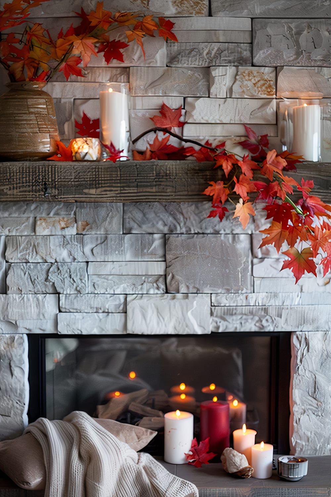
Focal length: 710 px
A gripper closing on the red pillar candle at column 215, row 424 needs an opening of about 0.3 ft.
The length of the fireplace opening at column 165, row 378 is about 2.6 ft.
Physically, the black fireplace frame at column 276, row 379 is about 2.6 ft in length.
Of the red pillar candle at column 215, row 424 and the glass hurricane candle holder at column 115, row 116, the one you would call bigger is the glass hurricane candle holder.
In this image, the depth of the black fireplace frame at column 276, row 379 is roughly 7.1 ft.
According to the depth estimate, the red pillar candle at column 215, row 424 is 6.9 ft from the camera.
